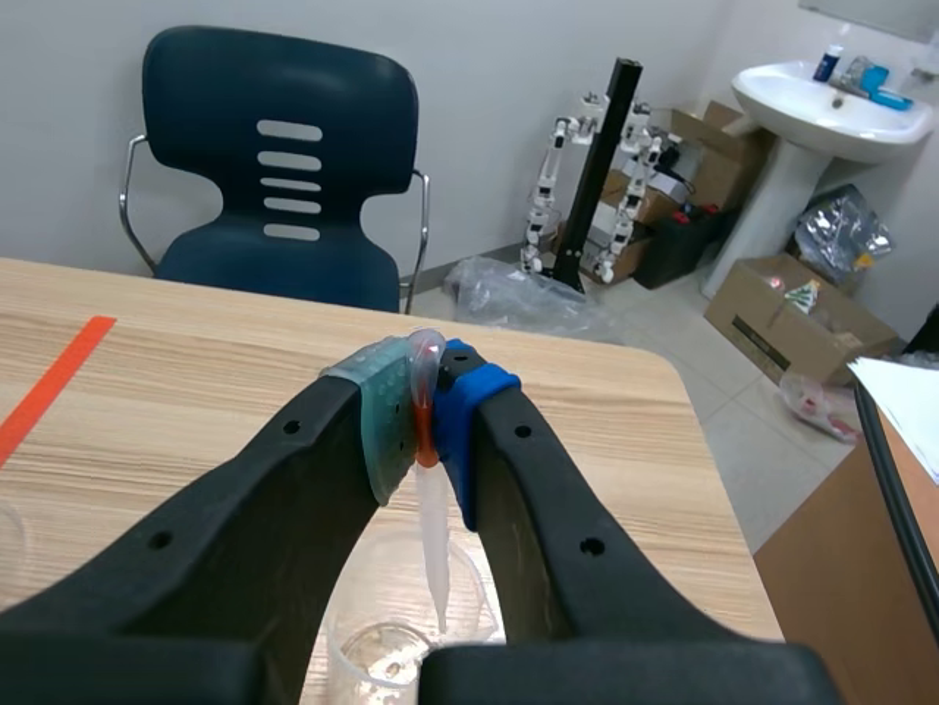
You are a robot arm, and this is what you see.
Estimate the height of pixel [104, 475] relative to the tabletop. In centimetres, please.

0.0 centimetres

